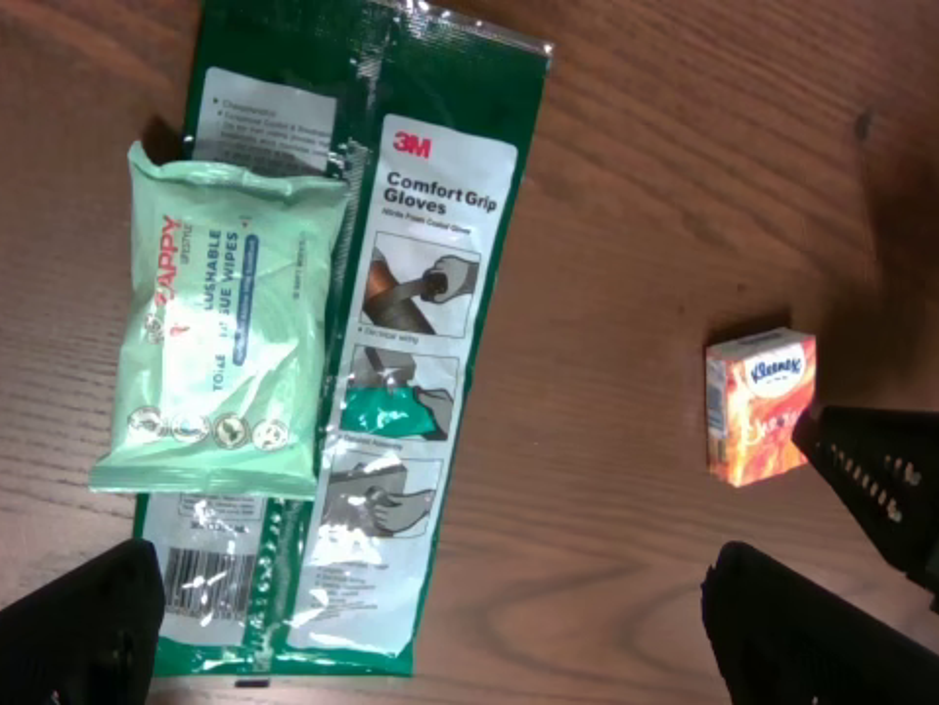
**Suppose someone insists the light green wipes pack near (235, 228) is not closer to the camera than the red packet near (761, 365). Are they right or wrong?**
Wrong

**Which would be the incorrect pick if the instruction was 'take the one on the left in this view', the long dark green glove pack near (374, 94) or the red packet near (761, 365)?**
The red packet

**Which side of the red packet near (761, 365) would I tap, left or right as seen in the image, to move it farther from the long dark green glove pack near (374, 94)?**
Left

**Pushing the light green wipes pack near (235, 228) rightward: does that bring it nearer the image centre?**
Yes

**If both were identical tools, which would look larger to this wrist camera, the red packet near (761, 365) or the light green wipes pack near (235, 228)?**
The light green wipes pack

